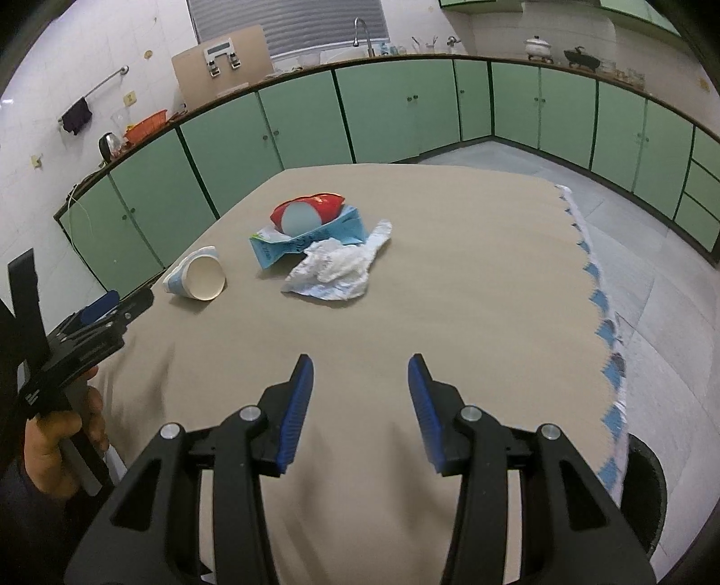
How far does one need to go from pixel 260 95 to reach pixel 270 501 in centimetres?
153.2

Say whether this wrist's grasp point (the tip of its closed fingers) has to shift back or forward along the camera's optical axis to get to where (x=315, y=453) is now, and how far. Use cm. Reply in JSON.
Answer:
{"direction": "forward", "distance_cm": 2.4}

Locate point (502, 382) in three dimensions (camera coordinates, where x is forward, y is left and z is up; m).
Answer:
(0.161, -0.094, -0.059)

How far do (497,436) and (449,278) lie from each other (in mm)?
181

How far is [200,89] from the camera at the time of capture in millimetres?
1005

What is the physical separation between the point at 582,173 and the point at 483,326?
2.05 metres

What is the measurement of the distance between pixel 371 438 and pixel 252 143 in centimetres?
147.6

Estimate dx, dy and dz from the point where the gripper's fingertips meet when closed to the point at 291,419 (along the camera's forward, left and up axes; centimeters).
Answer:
(-4.4, 2.5, -0.6)

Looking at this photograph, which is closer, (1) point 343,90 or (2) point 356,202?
(2) point 356,202

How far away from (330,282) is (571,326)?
8.14 inches

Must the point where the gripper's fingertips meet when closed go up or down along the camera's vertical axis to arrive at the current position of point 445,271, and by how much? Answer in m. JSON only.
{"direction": "up", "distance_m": 0.058}

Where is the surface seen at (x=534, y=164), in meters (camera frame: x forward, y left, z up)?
(1.501, -1.214, 0.916)

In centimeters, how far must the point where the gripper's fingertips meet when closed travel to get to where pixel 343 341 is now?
8.3

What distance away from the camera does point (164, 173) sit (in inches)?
40.72

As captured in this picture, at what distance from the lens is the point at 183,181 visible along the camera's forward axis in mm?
1120

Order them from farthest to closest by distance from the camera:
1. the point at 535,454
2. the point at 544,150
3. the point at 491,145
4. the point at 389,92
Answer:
the point at 491,145, the point at 544,150, the point at 389,92, the point at 535,454

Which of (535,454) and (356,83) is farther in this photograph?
(356,83)

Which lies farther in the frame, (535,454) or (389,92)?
(389,92)

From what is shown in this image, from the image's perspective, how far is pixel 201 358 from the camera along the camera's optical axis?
0.733 feet

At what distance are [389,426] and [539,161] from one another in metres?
2.16

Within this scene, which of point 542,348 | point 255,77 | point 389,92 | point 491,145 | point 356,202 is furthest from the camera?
point 491,145

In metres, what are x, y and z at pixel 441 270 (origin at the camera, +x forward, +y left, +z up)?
(0.243, -0.072, 0.022)

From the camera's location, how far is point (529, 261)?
226mm

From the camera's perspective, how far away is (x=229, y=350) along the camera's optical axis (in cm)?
22.5

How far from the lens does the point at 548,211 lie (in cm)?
27.1

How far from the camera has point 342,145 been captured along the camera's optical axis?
1.45m

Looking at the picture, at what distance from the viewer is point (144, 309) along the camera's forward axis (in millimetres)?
184
